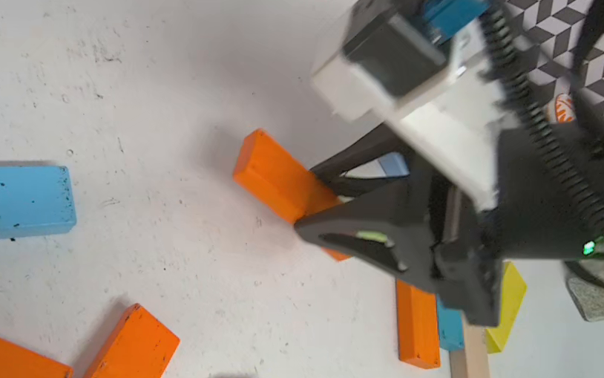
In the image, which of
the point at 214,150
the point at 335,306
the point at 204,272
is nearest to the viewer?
the point at 204,272

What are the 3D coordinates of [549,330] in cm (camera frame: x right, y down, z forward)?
(23.0, 12.6, 53.2)

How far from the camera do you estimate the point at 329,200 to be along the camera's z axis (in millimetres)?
317

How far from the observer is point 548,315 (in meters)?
0.541

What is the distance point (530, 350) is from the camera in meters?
0.494

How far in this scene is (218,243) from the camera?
29.4cm

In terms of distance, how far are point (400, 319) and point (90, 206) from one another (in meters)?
0.238

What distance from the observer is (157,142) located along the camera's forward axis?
28.8cm

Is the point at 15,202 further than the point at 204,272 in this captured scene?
No

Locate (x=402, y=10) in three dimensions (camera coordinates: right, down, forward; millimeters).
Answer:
(34, -59, 186)

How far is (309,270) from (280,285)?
2.9 centimetres

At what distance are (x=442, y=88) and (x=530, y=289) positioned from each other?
400 millimetres

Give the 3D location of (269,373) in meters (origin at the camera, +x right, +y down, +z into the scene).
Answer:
(-0.020, 0.099, 0.290)

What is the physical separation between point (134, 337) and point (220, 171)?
11.8cm

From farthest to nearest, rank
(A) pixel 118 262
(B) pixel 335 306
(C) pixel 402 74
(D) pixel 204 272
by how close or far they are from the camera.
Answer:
(B) pixel 335 306, (D) pixel 204 272, (A) pixel 118 262, (C) pixel 402 74

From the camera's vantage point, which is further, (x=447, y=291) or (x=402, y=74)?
(x=447, y=291)

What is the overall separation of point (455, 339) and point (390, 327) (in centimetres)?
5.8

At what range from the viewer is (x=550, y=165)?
21.0 cm

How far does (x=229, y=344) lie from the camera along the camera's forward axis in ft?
0.908

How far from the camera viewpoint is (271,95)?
0.373 m

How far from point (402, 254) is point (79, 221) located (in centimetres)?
16.1

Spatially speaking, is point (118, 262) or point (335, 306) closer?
point (118, 262)

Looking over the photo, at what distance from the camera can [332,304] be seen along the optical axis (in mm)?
342
